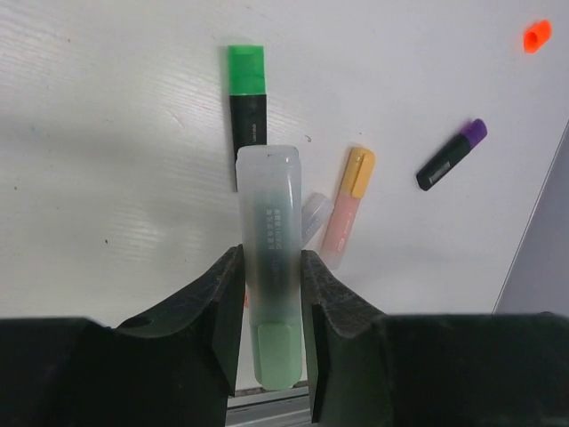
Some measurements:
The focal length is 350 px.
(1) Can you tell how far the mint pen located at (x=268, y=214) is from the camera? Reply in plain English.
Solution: Looks like 12.9cm.
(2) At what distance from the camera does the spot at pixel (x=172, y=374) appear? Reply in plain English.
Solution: Approximately 5.7cm.
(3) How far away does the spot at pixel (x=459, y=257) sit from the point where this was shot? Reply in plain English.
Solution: The spot at pixel (x=459, y=257) sits about 47.0cm away.
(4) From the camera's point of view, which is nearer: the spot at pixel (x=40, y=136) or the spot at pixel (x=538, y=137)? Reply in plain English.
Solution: Going with the spot at pixel (x=40, y=136).
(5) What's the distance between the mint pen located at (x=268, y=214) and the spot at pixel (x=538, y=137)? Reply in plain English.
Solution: roughly 52.8cm
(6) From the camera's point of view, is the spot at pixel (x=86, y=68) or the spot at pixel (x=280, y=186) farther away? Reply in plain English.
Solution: The spot at pixel (x=86, y=68) is more distant.
